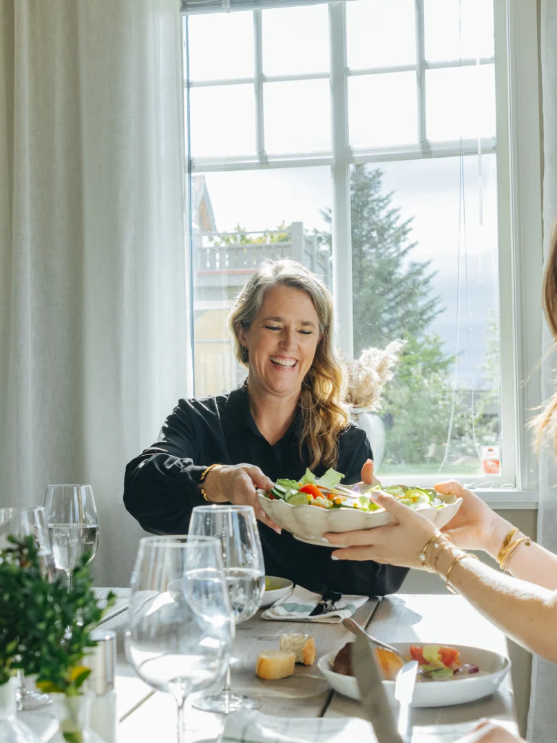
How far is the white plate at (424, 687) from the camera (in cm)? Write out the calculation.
Edge pixels: (323, 677), (509, 665)
Actual span ~ 23.3 cm
Span in pixels = sqrt((509 - 323)**2 + (677 - 665)**2) = 186 px
Focal length ~ 1030 px
Depth = focal length * actual span / span in pixels = 1030 * 23.3 / 186 = 129.0 cm
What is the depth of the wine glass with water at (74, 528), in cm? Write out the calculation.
Edge pixels: (52, 484), (69, 572)
Actual span ~ 14.3 cm
Span in pixels = sqrt((69 - 52)**2 + (572 - 484)**2) = 90 px
Depth = focal length * actual span / span in pixels = 1030 * 14.3 / 90 = 163.7 cm
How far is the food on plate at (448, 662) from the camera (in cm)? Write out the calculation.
Edge pixels: (410, 646), (479, 670)
Actual span ~ 10.2 cm
Span in pixels = sqrt((479 - 410)**2 + (670 - 646)**2) = 73 px
Depth = focal length * actual span / span in pixels = 1030 * 10.2 / 73 = 143.9 cm
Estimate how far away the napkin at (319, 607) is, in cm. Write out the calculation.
Edge pixels: (261, 616), (367, 597)
Actual span ~ 19.3 cm
Span in pixels = sqrt((367 - 261)**2 + (616 - 597)**2) = 108 px
Depth = focal length * actual span / span in pixels = 1030 * 19.3 / 108 = 184.1 cm
